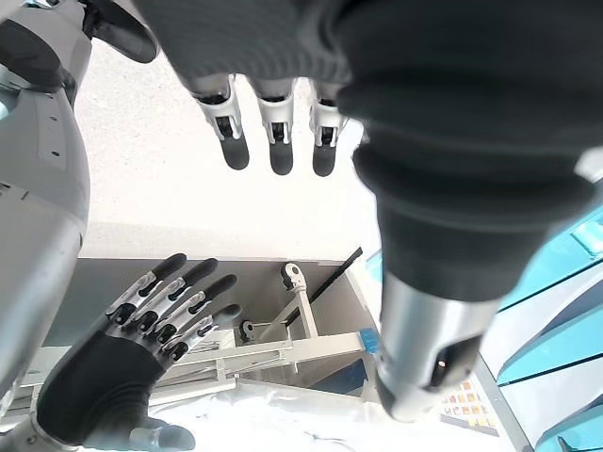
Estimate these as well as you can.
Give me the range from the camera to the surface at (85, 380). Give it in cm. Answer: about 16.9 centimetres
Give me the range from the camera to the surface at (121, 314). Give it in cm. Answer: about 18.3 centimetres
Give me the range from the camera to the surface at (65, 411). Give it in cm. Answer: about 16.3 centimetres
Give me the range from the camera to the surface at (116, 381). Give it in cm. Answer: about 17.5 centimetres
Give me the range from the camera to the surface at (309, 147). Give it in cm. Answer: about 95.3 centimetres
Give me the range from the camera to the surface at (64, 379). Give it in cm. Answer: about 16.7 centimetres
